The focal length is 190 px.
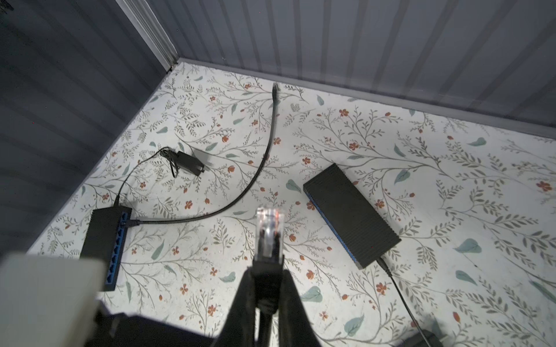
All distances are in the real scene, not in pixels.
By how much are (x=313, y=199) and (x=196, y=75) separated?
1.501ft

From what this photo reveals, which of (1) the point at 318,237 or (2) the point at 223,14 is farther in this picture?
(2) the point at 223,14

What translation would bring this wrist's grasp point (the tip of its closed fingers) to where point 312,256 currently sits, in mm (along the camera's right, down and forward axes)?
(70, 78, 209)

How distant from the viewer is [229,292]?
306 mm

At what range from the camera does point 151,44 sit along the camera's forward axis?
1.898 ft

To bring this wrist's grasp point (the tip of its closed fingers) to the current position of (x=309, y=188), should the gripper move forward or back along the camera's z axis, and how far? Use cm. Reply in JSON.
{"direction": "forward", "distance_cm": 22.7}

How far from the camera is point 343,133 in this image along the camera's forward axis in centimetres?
37.9

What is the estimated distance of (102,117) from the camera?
526mm

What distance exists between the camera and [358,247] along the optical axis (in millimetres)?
273

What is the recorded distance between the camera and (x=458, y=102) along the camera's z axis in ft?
1.193

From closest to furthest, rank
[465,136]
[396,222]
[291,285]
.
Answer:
[291,285] < [396,222] < [465,136]

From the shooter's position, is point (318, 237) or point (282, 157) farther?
point (282, 157)

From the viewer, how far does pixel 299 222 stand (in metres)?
0.328

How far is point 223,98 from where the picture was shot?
1.590ft

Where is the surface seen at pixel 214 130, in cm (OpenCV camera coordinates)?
(-12.2, -8.3, 44.7)

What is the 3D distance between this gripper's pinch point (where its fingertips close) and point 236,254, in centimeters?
25.3

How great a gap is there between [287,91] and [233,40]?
0.187 m

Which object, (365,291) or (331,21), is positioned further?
(331,21)

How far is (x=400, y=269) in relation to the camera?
0.274m

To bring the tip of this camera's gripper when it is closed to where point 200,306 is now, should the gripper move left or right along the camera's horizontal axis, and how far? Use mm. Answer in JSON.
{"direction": "left", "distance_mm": 105}

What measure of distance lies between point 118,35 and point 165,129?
27.0 centimetres

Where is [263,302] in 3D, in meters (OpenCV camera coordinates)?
(-0.002, 0.051, 0.080)

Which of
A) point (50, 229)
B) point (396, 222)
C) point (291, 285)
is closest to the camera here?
point (291, 285)

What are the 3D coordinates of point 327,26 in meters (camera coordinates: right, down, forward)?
(0.109, -0.246, 0.358)

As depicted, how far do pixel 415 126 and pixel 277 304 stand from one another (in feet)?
1.322

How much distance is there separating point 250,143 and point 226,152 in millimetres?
55

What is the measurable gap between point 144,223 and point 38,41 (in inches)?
15.88
